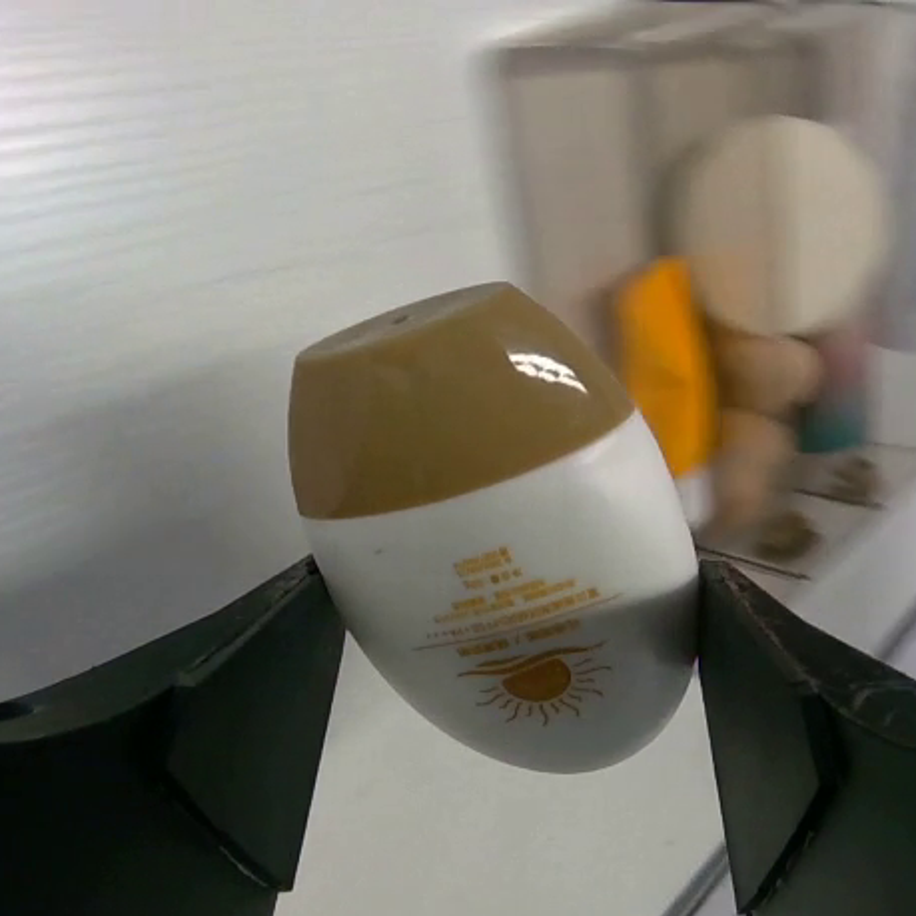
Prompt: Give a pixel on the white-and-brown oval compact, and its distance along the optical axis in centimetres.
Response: (x=493, y=539), 11.8 cm

